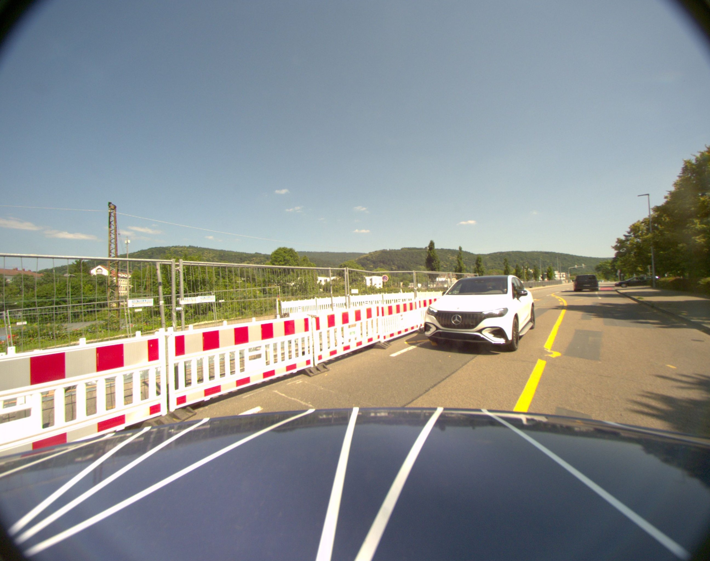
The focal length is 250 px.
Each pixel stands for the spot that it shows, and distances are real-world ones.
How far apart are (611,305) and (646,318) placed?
5226 mm

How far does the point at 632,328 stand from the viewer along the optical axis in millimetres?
7767

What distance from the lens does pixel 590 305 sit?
567 inches

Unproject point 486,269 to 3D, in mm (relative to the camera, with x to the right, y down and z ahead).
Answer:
(18604, -1992, 35806)

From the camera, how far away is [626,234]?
39.8 m

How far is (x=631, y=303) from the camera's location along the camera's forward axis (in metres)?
14.6

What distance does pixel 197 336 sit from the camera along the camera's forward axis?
12.0 metres

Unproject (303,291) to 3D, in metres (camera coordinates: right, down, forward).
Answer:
(-4.64, 0.66, 21.72)

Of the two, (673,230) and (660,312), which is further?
(673,230)

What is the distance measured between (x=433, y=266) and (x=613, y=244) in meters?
38.7

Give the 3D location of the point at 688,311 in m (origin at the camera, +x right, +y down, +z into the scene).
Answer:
(13.19, 1.13, 9.90)

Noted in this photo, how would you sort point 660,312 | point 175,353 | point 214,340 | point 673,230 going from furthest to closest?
point 673,230
point 660,312
point 214,340
point 175,353

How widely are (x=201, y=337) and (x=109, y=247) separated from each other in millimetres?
18589

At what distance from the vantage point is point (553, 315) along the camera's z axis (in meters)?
10.9

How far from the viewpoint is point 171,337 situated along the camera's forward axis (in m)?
12.3

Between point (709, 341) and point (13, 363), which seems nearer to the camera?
point (709, 341)

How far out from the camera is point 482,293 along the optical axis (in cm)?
774

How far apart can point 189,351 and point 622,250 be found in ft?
197

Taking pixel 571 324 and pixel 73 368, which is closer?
pixel 73 368

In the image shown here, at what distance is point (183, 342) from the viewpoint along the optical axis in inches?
448

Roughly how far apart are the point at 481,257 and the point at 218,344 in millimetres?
38722

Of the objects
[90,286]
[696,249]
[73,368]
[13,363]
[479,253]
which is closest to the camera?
[73,368]

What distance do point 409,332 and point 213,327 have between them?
428 inches
